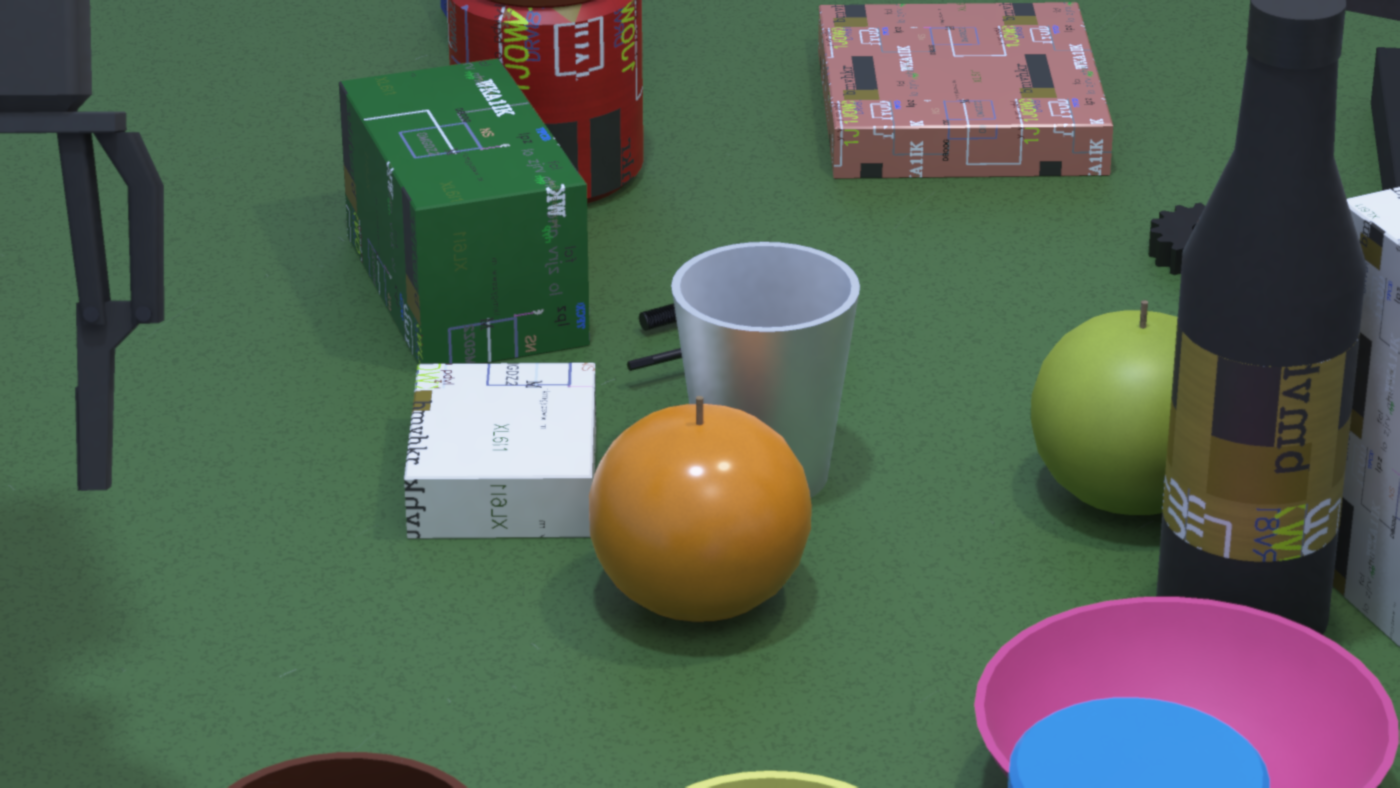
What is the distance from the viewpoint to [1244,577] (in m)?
1.168

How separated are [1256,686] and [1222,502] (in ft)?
0.204

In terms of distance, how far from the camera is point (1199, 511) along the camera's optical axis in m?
1.164

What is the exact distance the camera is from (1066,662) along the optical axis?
114.6cm

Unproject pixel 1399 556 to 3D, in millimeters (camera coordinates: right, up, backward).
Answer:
(237, -55, -1177)

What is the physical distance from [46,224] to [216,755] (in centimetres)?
39.6

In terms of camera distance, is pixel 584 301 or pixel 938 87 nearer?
pixel 584 301

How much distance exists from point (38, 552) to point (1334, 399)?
46.1 cm

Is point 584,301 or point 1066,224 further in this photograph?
point 1066,224

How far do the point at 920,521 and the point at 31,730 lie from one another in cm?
32.8

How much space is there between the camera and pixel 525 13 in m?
1.429

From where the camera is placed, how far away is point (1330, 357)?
1.130 m

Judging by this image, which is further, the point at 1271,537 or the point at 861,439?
the point at 861,439

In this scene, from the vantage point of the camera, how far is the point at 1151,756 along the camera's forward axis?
91.9 cm

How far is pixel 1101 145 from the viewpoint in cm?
149.5

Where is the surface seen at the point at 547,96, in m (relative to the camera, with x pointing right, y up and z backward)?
(-0.063, 0.124, -1.444)

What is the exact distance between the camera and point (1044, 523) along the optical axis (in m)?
1.260
